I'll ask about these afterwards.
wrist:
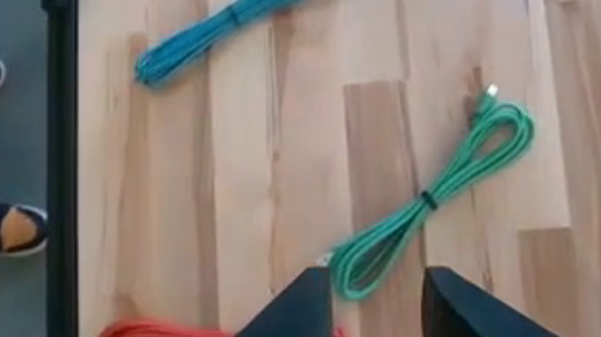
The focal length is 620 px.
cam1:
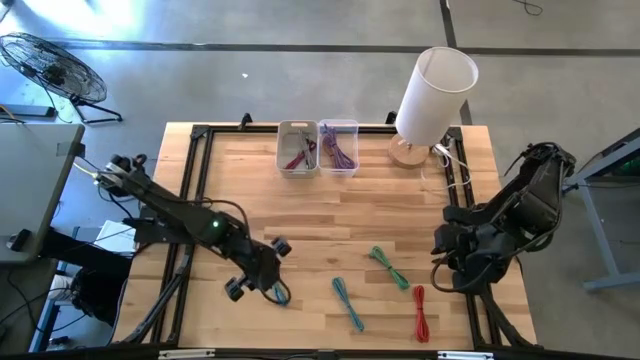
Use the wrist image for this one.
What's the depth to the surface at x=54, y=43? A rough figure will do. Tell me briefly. The camera is 45 centimeters from the surface at x=54, y=43.
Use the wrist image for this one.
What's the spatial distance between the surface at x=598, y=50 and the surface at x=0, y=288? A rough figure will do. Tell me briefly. Approximately 131 centimeters.
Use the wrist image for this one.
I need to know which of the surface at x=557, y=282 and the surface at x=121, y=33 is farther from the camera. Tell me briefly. Looks like the surface at x=121, y=33.
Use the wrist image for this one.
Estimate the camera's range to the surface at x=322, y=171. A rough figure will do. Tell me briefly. Estimated at 40 centimeters.
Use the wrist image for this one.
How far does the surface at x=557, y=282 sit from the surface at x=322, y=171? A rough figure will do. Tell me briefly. It comes to 16 centimeters.
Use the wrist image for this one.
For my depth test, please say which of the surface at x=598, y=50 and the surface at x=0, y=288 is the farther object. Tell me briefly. That would be the surface at x=0, y=288.
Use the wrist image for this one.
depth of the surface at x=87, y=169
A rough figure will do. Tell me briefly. I'd say 43 centimeters.
